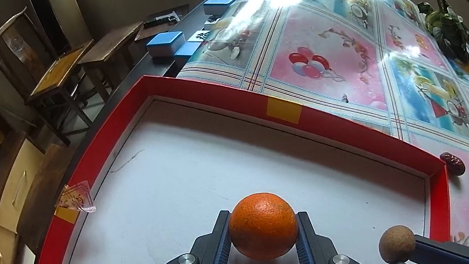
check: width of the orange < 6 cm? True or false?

true

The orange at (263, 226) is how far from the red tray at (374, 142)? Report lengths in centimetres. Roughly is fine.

11 cm

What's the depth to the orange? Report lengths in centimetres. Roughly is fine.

10 cm

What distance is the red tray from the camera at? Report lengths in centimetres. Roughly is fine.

15 cm

